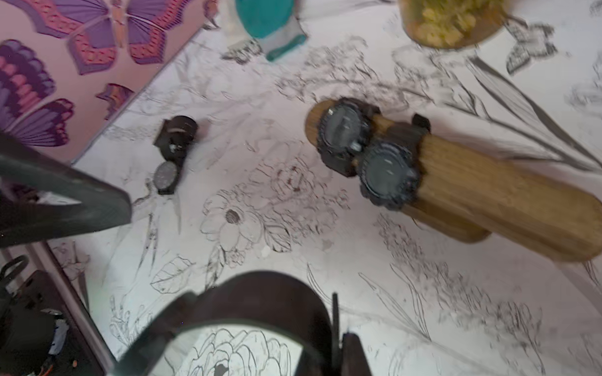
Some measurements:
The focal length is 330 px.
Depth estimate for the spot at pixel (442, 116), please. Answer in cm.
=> Close to 37.3 cm.
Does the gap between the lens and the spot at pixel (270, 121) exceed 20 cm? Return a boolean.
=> true
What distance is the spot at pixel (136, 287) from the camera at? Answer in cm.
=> Estimated at 43.0 cm.
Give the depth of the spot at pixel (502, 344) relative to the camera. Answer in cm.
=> The depth is 26.9 cm.
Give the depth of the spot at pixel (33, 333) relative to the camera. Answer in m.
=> It's roughly 0.398 m from the lens.
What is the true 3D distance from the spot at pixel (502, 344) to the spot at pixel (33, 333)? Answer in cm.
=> It comes to 46.9 cm.
